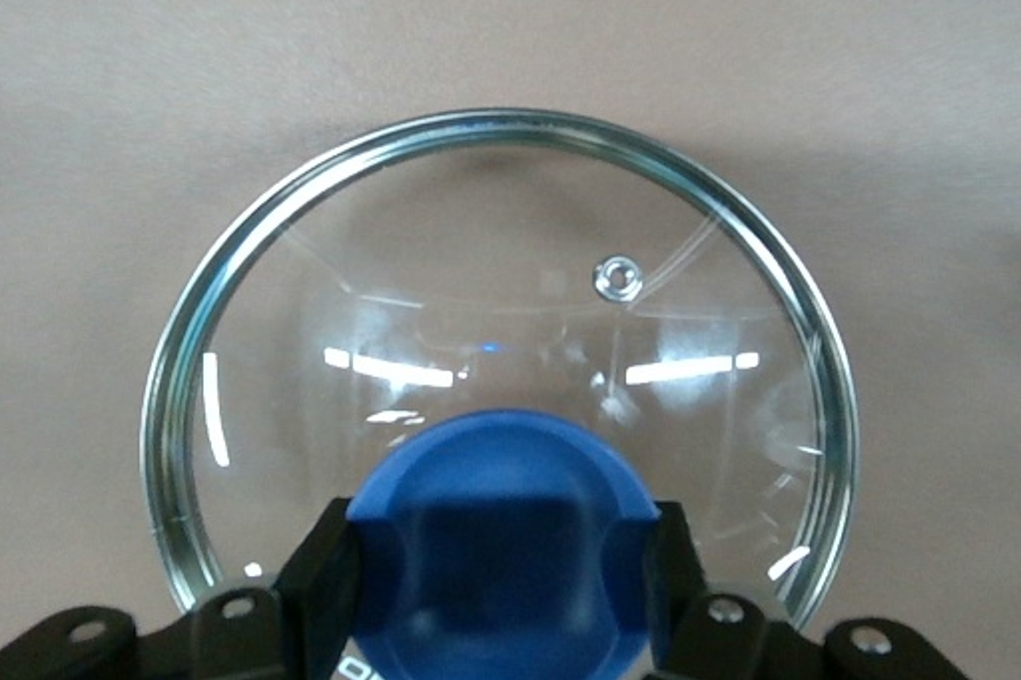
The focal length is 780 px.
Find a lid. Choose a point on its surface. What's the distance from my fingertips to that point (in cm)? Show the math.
Where the fingertips would meet: pixel (504, 568), depth ≈ 16.4 cm
Lid: pixel (503, 258), depth ≈ 23.3 cm
Forward = object depth - fingertip depth = 23.3 - 16.4 = 6.9 cm
Right of the fingertips ≈ -0.4 cm
Down from the fingertips ≈ -6.8 cm
Straight-line distance = sqrt(forward^2 + right^2 + down^2) = sqrt(6.9^2 + (-0.4)^2 + (-6.8)^2) = 9.7 cm
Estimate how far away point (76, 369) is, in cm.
24.0
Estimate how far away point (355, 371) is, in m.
0.237
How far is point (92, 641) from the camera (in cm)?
10.4
